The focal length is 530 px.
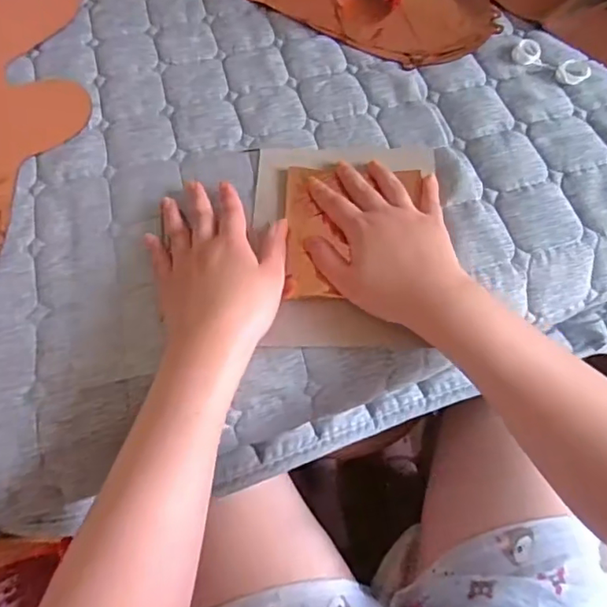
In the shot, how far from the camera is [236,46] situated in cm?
55.9

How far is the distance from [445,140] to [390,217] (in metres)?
0.13

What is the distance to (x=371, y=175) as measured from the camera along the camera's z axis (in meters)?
0.47

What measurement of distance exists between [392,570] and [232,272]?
0.42 m

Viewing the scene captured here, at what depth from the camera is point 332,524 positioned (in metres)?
1.04

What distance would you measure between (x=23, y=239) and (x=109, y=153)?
10.9cm

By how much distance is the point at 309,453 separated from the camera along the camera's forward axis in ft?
1.89

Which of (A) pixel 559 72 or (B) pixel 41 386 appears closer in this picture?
(B) pixel 41 386

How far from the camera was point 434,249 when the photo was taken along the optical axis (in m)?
0.40

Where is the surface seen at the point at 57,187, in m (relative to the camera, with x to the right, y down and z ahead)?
(-0.225, -0.111, 0.504)

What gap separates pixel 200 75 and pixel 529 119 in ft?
1.13

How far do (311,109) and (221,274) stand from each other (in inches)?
8.45

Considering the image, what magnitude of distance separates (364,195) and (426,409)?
27.6cm

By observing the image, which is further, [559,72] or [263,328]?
[559,72]

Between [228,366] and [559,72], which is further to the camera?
[559,72]

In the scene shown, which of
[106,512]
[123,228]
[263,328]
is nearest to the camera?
[106,512]

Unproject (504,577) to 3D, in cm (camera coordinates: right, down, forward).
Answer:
(18.9, 24.9, 53.0)

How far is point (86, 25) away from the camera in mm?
588

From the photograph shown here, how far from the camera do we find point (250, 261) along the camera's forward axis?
0.41m

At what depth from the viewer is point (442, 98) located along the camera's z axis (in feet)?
1.64

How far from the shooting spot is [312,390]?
445 millimetres

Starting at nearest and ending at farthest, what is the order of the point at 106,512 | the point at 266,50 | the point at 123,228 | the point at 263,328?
the point at 106,512, the point at 263,328, the point at 123,228, the point at 266,50

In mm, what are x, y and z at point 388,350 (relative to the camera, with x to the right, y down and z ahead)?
(71, 35, 442)
